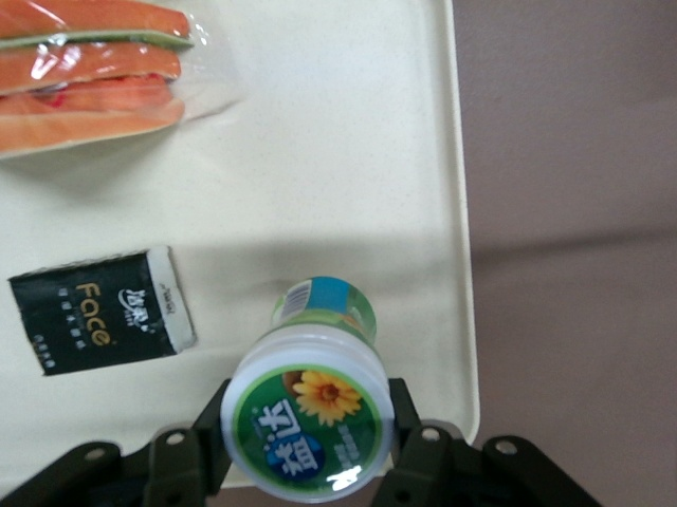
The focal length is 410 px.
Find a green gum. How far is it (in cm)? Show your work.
Pixel: (309, 423)
Edges: (221, 410), (385, 376)
Apparent size = sqrt((385 - 221)^2 + (410 - 376)^2) = 167 px
Actual size ≈ 5.1 cm
Depth = focal length * actual size / apparent size = 410 * 5.1 / 167 = 12.5 cm
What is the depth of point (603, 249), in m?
0.208
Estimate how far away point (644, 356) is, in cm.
21.8
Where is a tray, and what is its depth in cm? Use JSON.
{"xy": [349, 158], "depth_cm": 20.1}
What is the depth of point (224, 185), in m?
0.207
